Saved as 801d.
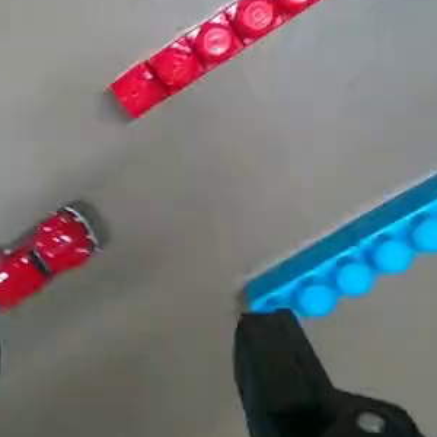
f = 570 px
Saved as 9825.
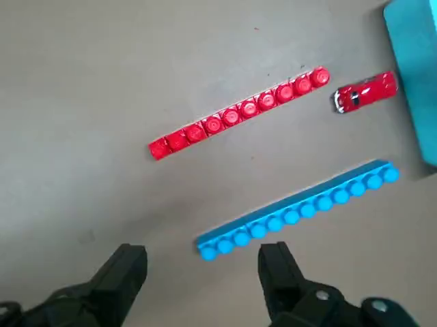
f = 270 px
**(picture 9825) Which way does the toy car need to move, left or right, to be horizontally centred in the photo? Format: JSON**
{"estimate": "left"}

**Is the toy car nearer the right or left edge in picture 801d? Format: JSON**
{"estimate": "left"}

